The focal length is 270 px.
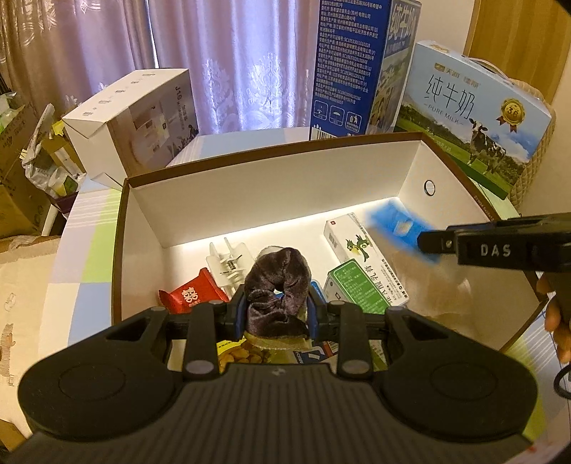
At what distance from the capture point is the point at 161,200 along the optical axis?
0.819 ft

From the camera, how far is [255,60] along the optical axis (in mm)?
1090

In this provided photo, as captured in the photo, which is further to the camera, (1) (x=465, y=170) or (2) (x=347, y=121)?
(1) (x=465, y=170)

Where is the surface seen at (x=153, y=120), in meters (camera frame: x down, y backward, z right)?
(-0.157, -0.338, -0.183)

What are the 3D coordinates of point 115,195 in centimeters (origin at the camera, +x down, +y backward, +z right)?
(-5.1, -36.6, -25.9)

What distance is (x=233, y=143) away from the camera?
17.50 inches

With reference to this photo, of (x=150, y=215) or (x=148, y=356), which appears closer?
(x=148, y=356)

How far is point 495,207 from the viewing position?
1.223 ft

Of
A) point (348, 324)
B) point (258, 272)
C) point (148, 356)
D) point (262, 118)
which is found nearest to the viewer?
point (148, 356)

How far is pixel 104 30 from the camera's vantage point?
0.771m

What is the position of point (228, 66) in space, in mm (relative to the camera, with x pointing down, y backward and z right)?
(-766, -1088, -238)

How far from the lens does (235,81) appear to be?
115.8cm

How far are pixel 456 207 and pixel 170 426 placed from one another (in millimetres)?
323

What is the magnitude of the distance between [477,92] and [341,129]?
26.1cm

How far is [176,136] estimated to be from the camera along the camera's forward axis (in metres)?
0.407

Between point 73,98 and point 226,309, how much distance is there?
153.0 centimetres

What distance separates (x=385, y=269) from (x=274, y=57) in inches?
46.91

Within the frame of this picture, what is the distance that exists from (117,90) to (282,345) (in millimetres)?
426

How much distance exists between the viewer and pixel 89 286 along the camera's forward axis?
27.1cm

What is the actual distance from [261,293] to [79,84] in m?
1.488

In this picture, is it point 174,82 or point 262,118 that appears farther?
point 262,118

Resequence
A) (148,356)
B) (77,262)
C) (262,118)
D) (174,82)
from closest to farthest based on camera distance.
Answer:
(148,356), (77,262), (174,82), (262,118)

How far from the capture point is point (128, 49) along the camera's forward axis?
2.935ft
